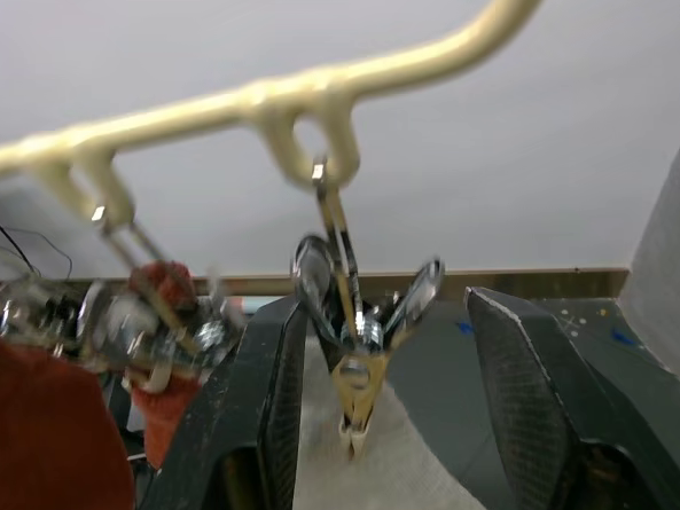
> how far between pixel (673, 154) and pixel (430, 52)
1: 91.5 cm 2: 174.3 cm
1
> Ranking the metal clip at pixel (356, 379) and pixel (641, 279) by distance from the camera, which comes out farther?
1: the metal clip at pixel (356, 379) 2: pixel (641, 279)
2
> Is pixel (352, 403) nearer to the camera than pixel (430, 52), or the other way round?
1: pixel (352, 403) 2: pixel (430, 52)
2
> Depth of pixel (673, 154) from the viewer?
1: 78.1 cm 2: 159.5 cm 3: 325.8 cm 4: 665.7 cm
1
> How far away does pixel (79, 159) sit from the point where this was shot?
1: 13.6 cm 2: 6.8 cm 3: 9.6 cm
3
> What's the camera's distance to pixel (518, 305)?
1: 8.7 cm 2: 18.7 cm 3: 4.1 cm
1
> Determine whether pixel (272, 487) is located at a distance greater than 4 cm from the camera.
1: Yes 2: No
1
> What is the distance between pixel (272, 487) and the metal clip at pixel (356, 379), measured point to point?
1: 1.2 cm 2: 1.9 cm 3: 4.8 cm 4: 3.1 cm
3
